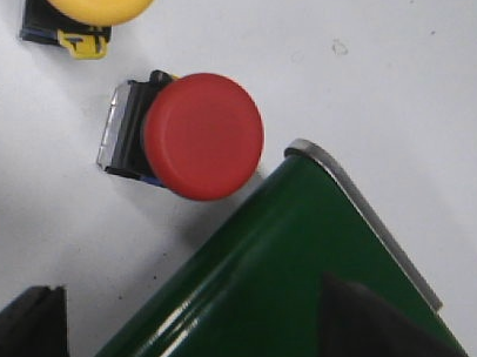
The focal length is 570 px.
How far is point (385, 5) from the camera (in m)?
0.278
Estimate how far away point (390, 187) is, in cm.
28.9
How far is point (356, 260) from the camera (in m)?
0.199
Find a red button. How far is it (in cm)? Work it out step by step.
Position in the image: (203, 123)
Edges: (203, 74), (203, 199)
Size in pixels = 199 − 74 = 125 px
Actual size ≈ 3.7 cm
Depth = focal length × actual size ÷ size in pixels = 570 × 3.7 ÷ 125 = 16.9 cm
